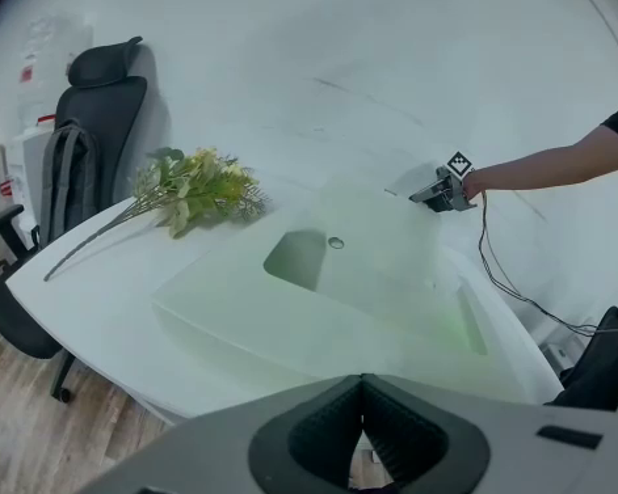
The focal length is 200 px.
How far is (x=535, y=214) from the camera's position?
47.5cm

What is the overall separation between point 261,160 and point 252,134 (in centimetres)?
8.5

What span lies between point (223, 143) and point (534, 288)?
155.6 cm

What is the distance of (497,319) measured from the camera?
0.287 metres

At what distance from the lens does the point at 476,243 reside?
594 mm

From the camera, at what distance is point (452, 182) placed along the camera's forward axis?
42.3 cm

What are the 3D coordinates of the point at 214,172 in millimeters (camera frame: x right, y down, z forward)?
(-138, -108, 281)

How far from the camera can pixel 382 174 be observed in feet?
1.883

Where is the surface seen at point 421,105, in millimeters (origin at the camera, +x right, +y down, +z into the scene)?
(296, -421, 453)

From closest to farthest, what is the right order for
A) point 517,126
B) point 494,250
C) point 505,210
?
point 517,126 < point 505,210 < point 494,250

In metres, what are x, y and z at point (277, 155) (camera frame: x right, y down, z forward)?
(-0.103, -0.283, 0.606)

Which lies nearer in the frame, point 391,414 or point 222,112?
point 391,414

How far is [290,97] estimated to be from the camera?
0.519 m

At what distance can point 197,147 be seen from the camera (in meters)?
0.626

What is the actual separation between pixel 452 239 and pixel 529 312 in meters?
0.893

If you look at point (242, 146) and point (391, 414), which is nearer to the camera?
point (391, 414)

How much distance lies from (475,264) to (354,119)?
0.714 metres

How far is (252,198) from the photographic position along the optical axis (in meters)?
0.346

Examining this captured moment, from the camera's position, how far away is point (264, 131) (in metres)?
0.577

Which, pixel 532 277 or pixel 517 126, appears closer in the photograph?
pixel 517 126

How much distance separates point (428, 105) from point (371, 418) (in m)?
0.695

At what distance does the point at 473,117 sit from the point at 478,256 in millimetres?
524

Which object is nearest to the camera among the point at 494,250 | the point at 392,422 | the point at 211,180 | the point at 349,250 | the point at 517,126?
the point at 392,422
